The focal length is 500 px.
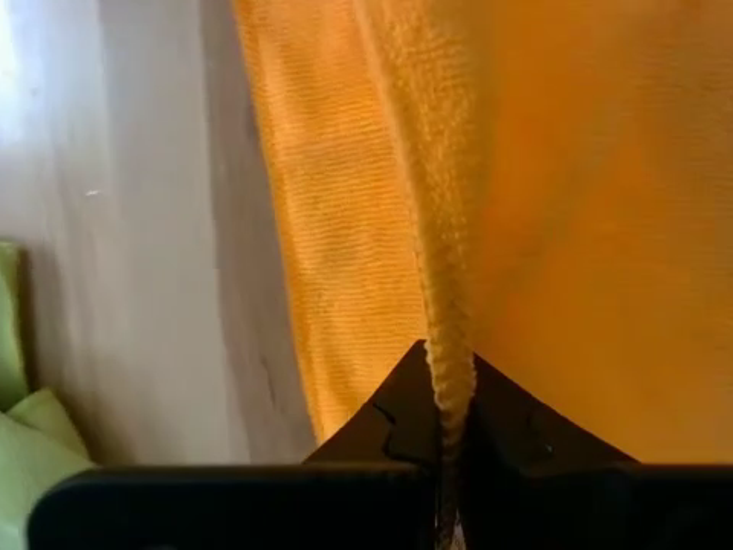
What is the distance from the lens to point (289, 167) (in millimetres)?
164

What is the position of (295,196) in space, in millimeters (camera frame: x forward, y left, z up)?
(164, 23, 26)

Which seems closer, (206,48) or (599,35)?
(599,35)

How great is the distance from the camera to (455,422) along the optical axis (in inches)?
3.01

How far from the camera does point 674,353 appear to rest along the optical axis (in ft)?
0.444

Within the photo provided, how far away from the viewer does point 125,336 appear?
21.1cm

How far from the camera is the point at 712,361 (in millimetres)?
133

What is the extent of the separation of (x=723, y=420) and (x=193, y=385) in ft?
0.609

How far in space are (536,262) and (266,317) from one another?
0.100 metres

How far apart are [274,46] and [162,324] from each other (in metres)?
0.115

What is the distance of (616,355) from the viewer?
14.0cm

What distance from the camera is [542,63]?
130 mm

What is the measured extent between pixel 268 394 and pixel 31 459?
103mm

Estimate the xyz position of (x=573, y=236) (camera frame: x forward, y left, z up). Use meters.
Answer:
(0.138, -0.060, 0.011)

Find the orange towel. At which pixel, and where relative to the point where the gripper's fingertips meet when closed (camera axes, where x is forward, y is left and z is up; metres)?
(446,350), offset (-0.025, 0.004, 0.007)

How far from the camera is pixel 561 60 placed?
0.130 metres

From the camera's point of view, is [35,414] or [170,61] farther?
[35,414]

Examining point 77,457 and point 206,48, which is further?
point 77,457
